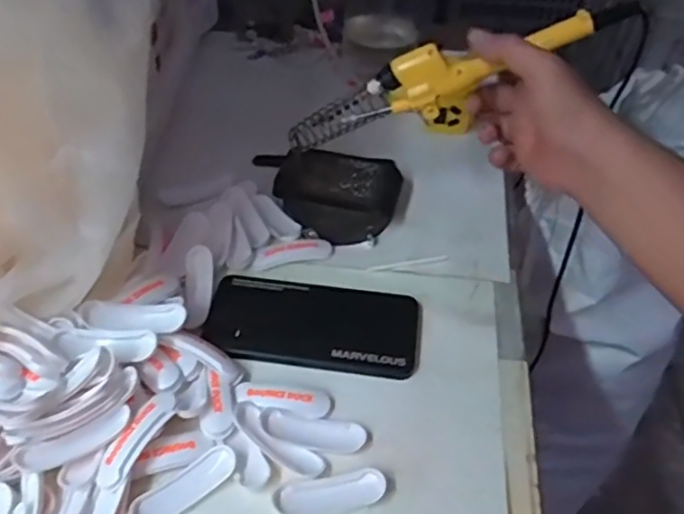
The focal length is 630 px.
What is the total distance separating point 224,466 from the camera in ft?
1.297

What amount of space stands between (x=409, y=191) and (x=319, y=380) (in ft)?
0.765

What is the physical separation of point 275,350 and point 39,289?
167 millimetres

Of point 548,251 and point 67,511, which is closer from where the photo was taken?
point 67,511

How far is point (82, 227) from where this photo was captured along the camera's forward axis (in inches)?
14.81

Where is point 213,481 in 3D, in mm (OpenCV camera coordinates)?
(-83, 144, 390)

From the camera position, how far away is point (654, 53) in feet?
5.453

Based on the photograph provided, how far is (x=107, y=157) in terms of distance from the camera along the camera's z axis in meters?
0.349

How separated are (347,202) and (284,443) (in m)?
0.220

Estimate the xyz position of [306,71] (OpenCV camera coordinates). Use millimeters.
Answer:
(-43, -217, 758)

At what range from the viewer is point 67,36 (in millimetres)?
298

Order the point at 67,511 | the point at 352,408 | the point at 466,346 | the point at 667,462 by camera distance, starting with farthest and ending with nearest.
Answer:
1. the point at 667,462
2. the point at 466,346
3. the point at 352,408
4. the point at 67,511

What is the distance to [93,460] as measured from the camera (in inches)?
15.09

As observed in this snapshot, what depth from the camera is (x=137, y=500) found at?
0.380 m

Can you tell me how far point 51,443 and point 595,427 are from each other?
0.738 metres

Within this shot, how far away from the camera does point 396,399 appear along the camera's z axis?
1.455ft

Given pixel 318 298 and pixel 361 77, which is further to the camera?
pixel 361 77

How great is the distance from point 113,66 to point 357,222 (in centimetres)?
27.9

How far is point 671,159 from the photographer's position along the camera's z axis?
0.419 m

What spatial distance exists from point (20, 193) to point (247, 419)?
0.199 m

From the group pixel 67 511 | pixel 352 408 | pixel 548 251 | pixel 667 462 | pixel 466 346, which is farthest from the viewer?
pixel 667 462

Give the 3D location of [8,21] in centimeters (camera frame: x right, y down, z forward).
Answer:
(-14.7, -10.3, 28.0)

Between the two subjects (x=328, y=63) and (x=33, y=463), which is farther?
(x=328, y=63)
